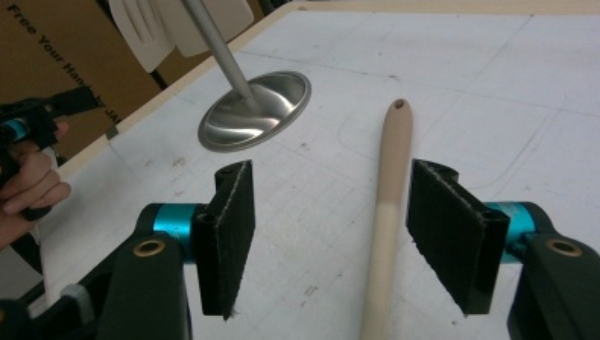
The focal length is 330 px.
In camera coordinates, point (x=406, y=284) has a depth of 19.0 centimetres.
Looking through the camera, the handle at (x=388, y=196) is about 21.6 centimetres away.
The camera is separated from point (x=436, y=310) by 17.5 centimetres.
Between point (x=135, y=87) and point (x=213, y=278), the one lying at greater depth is point (x=135, y=87).
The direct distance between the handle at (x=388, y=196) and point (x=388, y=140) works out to 5.5 centimetres.
